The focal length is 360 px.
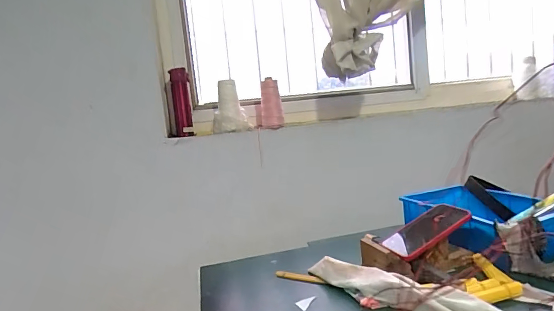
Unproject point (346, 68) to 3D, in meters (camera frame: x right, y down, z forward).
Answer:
(0.214, -0.268, 1.116)

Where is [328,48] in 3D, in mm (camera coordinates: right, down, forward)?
(163, -336, 1137)

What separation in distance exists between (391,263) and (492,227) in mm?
199

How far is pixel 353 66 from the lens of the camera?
112.7 centimetres

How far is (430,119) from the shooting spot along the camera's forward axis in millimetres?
1337

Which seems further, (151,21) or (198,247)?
(198,247)

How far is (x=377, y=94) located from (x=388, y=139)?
0.619 ft

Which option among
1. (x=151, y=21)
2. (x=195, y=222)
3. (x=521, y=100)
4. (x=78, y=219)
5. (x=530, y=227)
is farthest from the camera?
(x=521, y=100)

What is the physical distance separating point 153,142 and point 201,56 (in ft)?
1.126

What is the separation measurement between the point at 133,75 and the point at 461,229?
1024mm

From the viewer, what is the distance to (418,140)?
140.9 centimetres

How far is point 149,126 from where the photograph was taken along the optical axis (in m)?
1.196

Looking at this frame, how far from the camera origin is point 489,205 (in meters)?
0.830

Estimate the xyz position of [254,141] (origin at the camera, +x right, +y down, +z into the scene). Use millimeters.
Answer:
(-70, -42, 1110)

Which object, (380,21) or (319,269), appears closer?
(319,269)

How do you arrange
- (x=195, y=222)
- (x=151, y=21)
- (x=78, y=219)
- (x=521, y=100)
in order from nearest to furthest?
(x=151, y=21) < (x=195, y=222) < (x=78, y=219) < (x=521, y=100)

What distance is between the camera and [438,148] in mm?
1447

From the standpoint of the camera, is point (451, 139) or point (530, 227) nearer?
point (530, 227)

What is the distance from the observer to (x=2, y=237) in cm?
123.9

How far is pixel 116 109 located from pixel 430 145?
3.888 feet

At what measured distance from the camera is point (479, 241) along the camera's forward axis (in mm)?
669

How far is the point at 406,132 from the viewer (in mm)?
1374

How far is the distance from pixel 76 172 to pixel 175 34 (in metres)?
0.681
